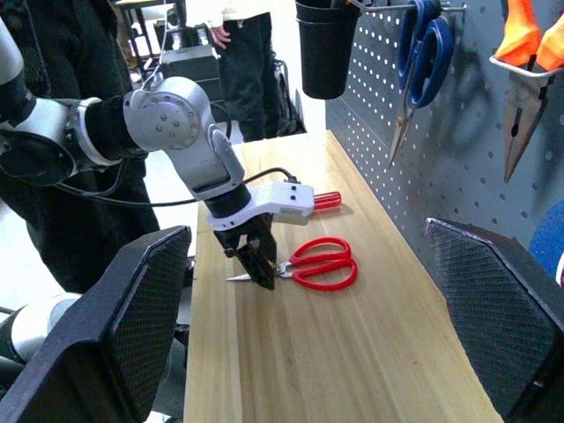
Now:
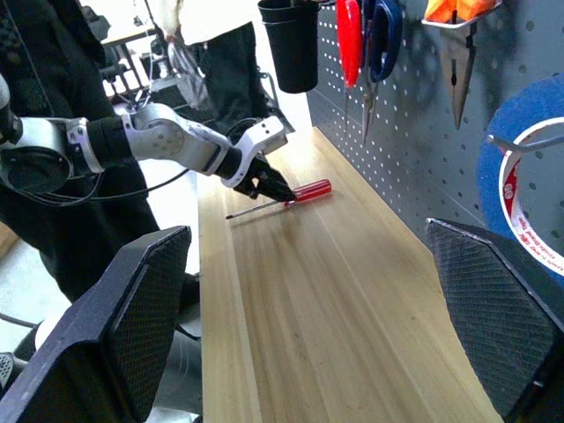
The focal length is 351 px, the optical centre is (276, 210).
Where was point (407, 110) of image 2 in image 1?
[441, 142]
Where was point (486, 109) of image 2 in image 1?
[542, 166]
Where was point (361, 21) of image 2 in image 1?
[410, 40]
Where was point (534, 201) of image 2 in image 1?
out of view
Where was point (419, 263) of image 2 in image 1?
[426, 300]
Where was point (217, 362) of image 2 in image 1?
[202, 380]
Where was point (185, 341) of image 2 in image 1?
hidden
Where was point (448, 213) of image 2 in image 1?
hidden
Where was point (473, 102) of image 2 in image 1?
[526, 154]
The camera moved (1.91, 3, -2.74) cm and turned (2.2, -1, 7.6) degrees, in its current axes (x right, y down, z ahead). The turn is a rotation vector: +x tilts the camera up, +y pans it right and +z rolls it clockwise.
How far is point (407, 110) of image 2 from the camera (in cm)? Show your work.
Match in image 1: (441, 142)
Lens distortion: small
Corrected for the turn = (441, 142) rotated by (-2.2, 1, -7.6) degrees = (438, 134)
Shift in x = 438 - 407 = 31 px
Pixels from centre = 438 - 276 = 162 px
Depth = (focal length * move right - pixels from centre * move ahead) / shift = (351 * 1.91 - 162 * (-2.74)) / 31 = (670.41 - (-443.88)) / 31 = 1114.29 / 31 = 35.9 cm
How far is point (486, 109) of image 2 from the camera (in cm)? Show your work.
Match in image 1: (542, 166)
Lens distortion: small
Corrected for the turn = (542, 166) rotated by (-2.2, 1, -7.6) degrees = (543, 144)
Shift in x = 543 - 486 = 57 px
Pixels from centre = 543 - 276 = 267 px
Depth = (focal length * move right - pixels from centre * move ahead) / shift = (351 * 1.91 - 267 * (-2.74)) / 57 = (670.41 - (-731.58)) / 57 = 1401.99 / 57 = 24.6 cm
